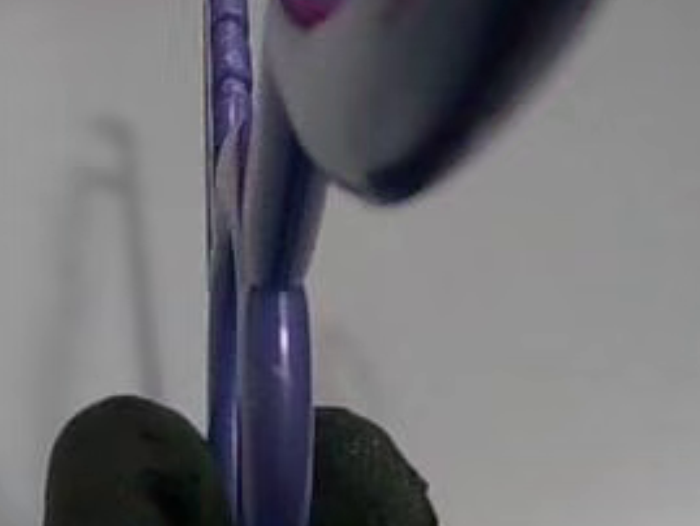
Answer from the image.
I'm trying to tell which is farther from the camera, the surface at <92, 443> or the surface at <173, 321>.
the surface at <173, 321>
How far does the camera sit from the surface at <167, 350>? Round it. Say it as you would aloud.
ten inches
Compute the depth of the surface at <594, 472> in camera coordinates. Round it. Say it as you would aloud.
ten inches
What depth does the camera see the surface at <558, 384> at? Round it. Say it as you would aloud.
eleven inches
